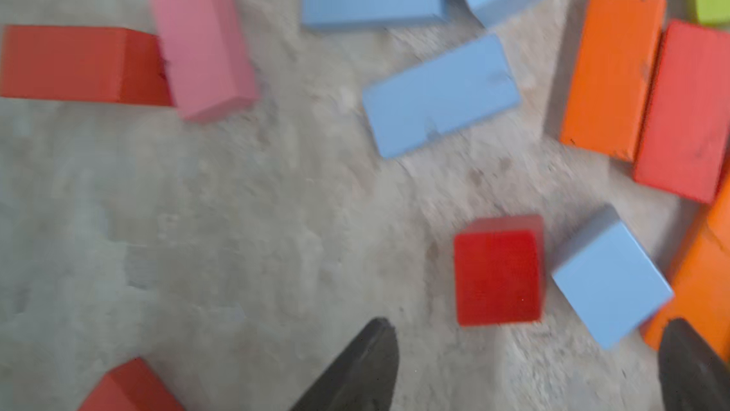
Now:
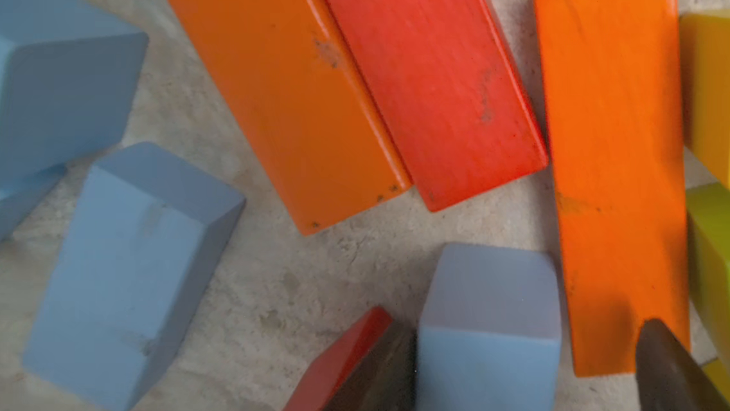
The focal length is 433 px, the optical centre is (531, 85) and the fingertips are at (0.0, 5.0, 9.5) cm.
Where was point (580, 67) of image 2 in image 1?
out of view
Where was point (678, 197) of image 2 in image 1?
out of view
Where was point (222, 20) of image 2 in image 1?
[607, 22]
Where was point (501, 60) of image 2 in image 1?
[722, 136]
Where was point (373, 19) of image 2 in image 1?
[676, 73]
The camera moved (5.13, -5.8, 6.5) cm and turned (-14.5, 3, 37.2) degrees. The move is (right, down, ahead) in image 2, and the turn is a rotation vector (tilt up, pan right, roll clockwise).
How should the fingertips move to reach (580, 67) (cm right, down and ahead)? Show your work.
Match in image 1: out of view, so can't triangulate
Depth ≈ 8.8 cm
Right of the camera = (x - centre x) · depth / focal length = (580 - 531) · 8.8 / 433 = 1.0 cm
Down from the camera = (y - centre y) · depth / focal length = (67 - 85) · 8.8 / 433 = -0.4 cm
From the fingertips = (right, down, depth) - fingertips = (1.0, -0.4, 8.8) - (0.0, 5.0, 9.5) = (1.0, -5.4, -0.7) cm
Would closing now pinch that exact spot? no
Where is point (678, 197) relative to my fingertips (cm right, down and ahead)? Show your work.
Match in image 1: out of view, so can't triangulate
Depth ≈ 9.5 cm
Right of the camera ≈ 3.3 cm
Down from the camera ≈ 2.3 cm
From the fingertips = (right, down, depth) - fingertips = (3.3, 2.3, 9.5) - (0.0, 5.0, 9.5) = (3.3, -2.7, 0.0) cm
Would closing now pinch that exact spot? no
